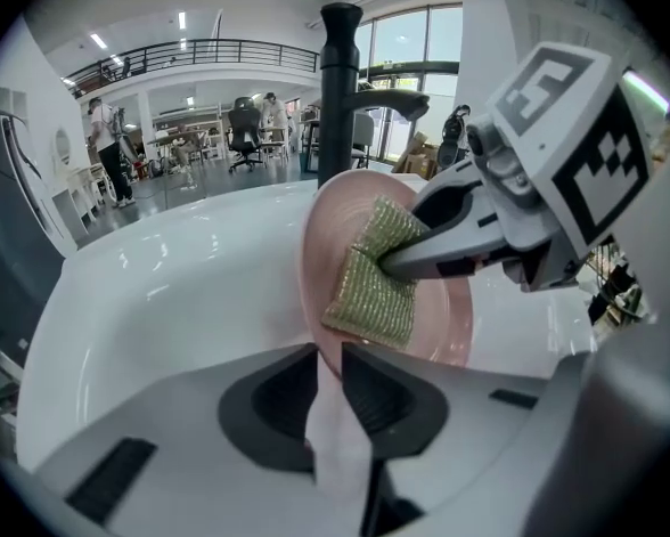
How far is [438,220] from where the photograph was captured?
142 millimetres

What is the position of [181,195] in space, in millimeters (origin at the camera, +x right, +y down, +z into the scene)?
(-1788, -831, 1483)

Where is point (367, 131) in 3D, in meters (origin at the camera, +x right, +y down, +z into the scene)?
(0.302, -1.227, 1.270)

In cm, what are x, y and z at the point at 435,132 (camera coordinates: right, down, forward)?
(225.1, -294.4, 282.7)

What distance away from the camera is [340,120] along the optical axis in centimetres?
14.3

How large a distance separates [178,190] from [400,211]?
270.7 cm

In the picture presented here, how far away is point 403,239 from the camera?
0.136 m

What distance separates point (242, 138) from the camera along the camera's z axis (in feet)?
6.593

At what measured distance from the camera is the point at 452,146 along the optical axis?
1918 millimetres

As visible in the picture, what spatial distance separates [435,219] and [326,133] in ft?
0.476

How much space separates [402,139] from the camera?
3.494 metres

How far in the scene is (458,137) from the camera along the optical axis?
5.966ft

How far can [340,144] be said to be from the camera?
16.2cm

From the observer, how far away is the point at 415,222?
5.26 inches
